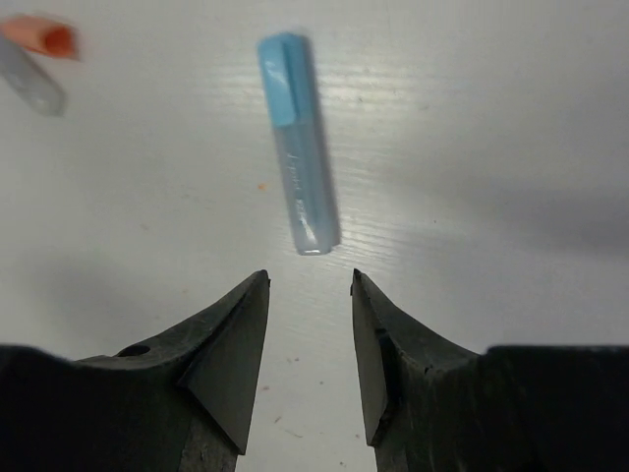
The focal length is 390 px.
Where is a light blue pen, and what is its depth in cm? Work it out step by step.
Pixel: (300, 147)
Endpoints: (281, 34), (317, 254)
Span in pixels = √((317 - 281)² + (254 - 34)²) = 223 px
Physical span ≈ 11.7 cm
Distance = focal length · physical span / span in pixels = 390 · 11.7 / 223 = 20.5 cm
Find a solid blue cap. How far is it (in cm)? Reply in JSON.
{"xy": [280, 80], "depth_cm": 19.3}
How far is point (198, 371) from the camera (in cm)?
6.9
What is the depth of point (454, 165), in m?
0.189
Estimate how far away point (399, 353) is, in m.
0.073
